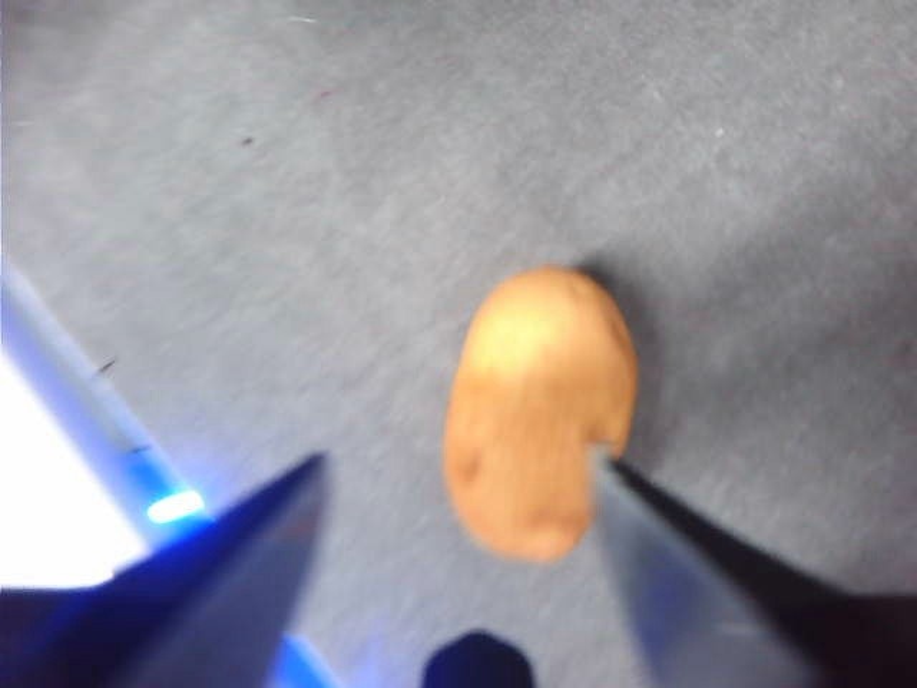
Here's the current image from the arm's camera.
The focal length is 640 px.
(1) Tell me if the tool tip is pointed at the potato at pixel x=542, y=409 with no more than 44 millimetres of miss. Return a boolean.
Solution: True
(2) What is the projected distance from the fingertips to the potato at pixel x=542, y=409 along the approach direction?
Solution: 0.056 metres.
